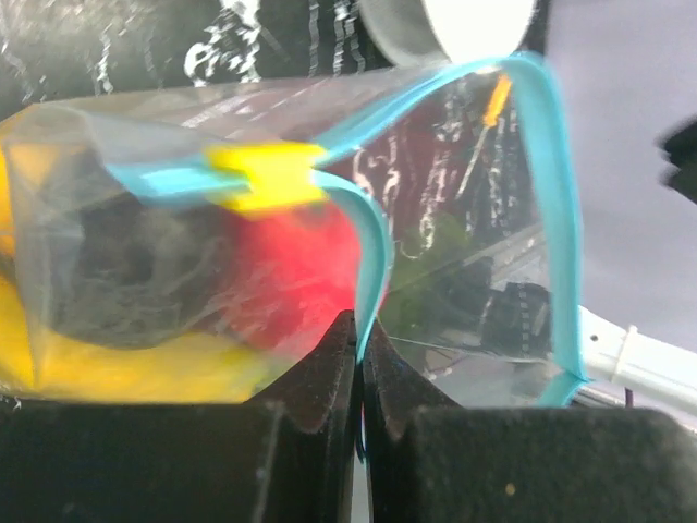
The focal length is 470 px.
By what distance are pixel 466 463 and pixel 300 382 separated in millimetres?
60

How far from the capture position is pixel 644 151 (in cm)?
64.8

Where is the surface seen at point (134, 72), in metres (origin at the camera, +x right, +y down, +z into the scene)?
(-0.124, -0.109, 0.276)

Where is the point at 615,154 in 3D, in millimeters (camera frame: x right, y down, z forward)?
(393, -158, 674)

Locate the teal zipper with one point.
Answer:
[560,196]

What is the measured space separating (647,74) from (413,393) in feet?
2.35

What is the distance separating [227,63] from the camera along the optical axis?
316 mm

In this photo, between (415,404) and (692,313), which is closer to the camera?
(415,404)

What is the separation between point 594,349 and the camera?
0.46 m

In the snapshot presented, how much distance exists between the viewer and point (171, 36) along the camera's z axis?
0.29 m

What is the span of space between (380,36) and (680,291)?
583 mm

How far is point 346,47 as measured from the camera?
1.269 feet

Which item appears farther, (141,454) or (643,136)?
(643,136)

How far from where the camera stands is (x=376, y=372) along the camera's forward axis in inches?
3.64

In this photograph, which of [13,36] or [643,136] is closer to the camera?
[13,36]

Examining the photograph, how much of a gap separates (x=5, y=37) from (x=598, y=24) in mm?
694

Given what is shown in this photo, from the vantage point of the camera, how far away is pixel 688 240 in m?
0.64

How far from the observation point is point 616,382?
1.473 feet

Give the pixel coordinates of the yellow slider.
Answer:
(266, 174)
